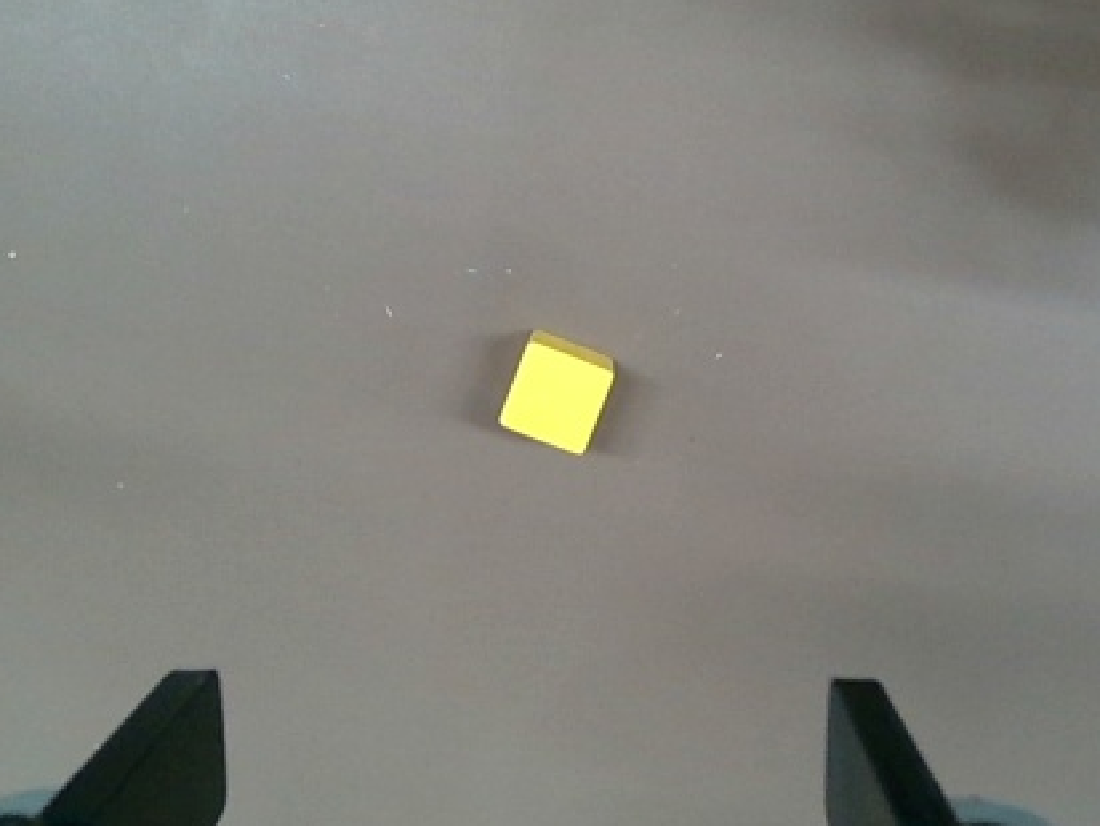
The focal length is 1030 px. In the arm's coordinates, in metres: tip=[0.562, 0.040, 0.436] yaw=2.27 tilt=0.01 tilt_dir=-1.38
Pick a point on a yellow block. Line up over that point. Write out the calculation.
Yellow block: pixel (563, 379)
Spot straight below the gripper: (581, 358)
Offset right in the image ≈ -0.010 m
Offset up in the image ≈ -0.011 m
Image right, in the arm's axes = (cos(yaw), sin(yaw)) = (cos(2.27), sin(2.27)) = (-0.644, 0.765)
Image up, in the arm's axes = (-sin(yaw), cos(yaw)) = (-0.765, -0.644)
Move = offset right * image right + offset up * image up = -0.010 * (-0.644, 0.765) + (-0.011) * (-0.765, -0.644) = (0.015, -0.001) m
Target = tip + move = (0.562, 0.040) + (0.015, -0.001) = (0.577, 0.039) m
Length of the move = sqrt(0.015^2 + (-0.001)^2) = 0.015 m
Already lined up (within 0.02 m)? 0.015 < 0.02, so yes
